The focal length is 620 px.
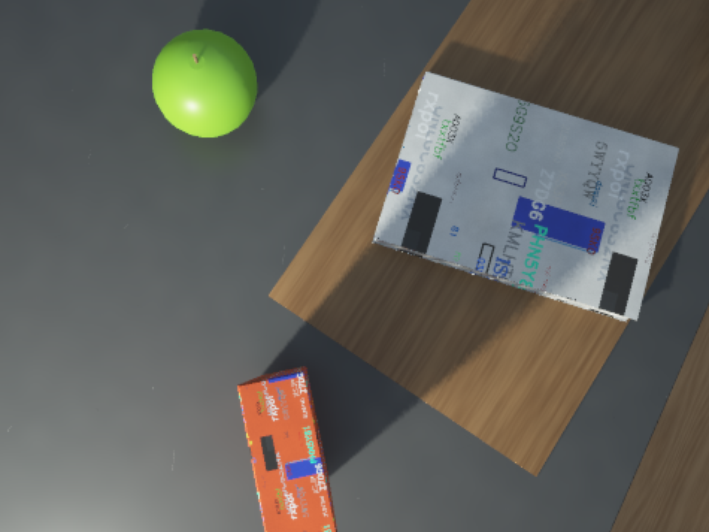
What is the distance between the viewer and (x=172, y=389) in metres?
0.48

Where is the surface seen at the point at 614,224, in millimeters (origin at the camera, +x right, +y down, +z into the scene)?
(209, -33, 510)

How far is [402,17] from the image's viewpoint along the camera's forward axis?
54.6 centimetres

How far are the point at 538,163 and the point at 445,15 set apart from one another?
0.16 m

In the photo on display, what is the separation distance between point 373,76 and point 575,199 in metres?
0.20

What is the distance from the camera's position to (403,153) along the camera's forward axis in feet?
1.66

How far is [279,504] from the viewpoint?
12.59 inches

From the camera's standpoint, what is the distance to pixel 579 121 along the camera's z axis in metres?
0.52

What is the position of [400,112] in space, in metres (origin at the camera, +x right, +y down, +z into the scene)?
(0.039, -0.131, 0.531)

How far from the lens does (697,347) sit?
1498 millimetres

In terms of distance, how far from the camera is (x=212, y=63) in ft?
1.47

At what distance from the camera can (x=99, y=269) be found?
0.49 m

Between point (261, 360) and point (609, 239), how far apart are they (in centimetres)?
29.6

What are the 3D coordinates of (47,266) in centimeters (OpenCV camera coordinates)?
(-25.3, 0.1, 49.2)

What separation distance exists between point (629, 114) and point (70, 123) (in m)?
0.48

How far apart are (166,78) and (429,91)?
211mm

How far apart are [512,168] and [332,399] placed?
9.38 inches

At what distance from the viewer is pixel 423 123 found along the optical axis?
1.678ft
